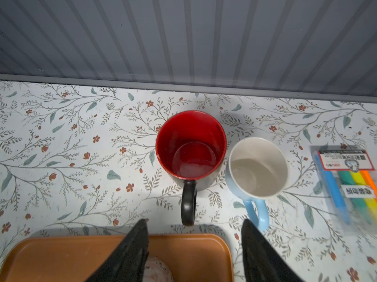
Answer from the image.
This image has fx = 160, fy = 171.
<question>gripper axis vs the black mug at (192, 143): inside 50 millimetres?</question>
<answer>no</answer>
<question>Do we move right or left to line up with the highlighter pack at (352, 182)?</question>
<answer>right</answer>
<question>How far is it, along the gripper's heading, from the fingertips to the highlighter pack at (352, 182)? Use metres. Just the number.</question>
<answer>0.156</answer>
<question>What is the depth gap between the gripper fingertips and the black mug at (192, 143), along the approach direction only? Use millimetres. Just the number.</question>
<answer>234</answer>
